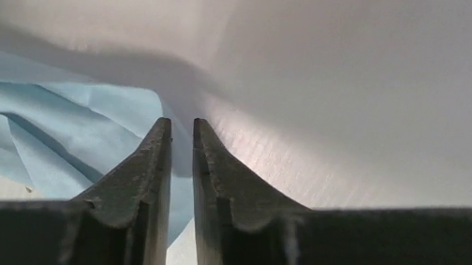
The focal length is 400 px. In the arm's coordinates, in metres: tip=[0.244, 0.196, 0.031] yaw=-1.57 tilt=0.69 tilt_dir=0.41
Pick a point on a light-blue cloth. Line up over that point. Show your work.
Light-blue cloth: pixel (46, 125)
Spot straight below the gripper: (200, 104)
Gap right in the picture ≈ -0.078 m
Gap up in the picture ≈ -0.019 m
Picture right, in the arm's axes = (cos(yaw), sin(yaw)) = (cos(-1.57), sin(-1.57)) = (0.001, -1.000)
Picture up, in the arm's axes = (-sin(yaw), cos(yaw)) = (1.000, 0.001)
Move = gap right × picture right + gap up × picture up = -0.078 × (0.001, -1.000) + (-0.019) × (1.000, 0.001) = (-0.019, 0.078) m
Target = tip + move = (0.244, 0.196) + (-0.019, 0.078) = (0.225, 0.274) m
Distance to move = √((-0.019)² + 0.078²) = 0.080 m
Lined up already (within 0.02 m)? 0.080 ≥ 0.02, so no
